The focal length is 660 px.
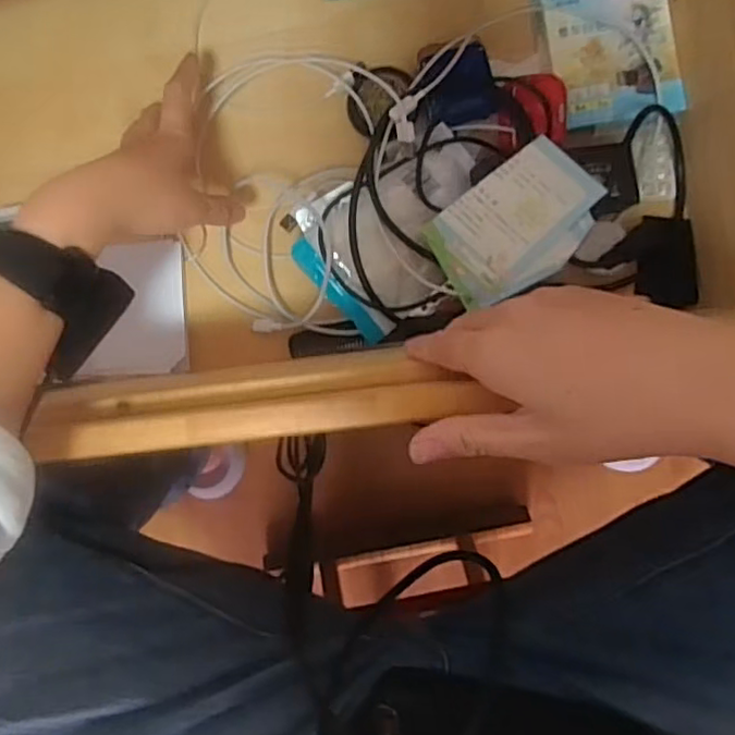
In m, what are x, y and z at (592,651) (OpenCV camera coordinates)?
(0.130, 0.166, 0.454)

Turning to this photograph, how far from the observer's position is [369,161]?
0.472 m

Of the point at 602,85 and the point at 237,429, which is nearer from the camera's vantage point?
the point at 237,429

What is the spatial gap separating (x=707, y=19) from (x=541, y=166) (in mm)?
144

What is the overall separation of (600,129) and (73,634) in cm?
48.5

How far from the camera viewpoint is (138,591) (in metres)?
0.422

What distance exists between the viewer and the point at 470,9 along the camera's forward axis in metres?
0.488

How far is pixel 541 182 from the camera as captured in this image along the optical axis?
450mm

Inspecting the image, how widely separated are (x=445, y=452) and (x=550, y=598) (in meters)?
0.183

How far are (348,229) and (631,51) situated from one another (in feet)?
0.781

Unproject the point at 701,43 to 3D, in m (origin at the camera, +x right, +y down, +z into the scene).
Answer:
(0.222, -0.222, 0.458)

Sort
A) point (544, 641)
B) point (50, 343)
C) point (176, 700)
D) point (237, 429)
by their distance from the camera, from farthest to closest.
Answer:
point (544, 641)
point (176, 700)
point (237, 429)
point (50, 343)

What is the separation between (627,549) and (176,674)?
290 mm

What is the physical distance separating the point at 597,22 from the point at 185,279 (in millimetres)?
365

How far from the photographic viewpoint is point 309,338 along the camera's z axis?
0.519 m

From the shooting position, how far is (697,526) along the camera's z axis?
17.30 inches

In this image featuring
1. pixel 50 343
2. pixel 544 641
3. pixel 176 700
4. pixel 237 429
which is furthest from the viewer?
pixel 544 641

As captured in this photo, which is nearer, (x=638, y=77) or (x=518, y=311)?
(x=518, y=311)

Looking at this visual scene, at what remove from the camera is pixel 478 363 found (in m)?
0.328

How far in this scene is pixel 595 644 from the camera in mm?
454

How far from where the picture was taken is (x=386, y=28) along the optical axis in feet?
1.630

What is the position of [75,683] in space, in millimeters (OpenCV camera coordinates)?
(-166, 174, 375)

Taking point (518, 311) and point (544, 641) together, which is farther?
point (544, 641)
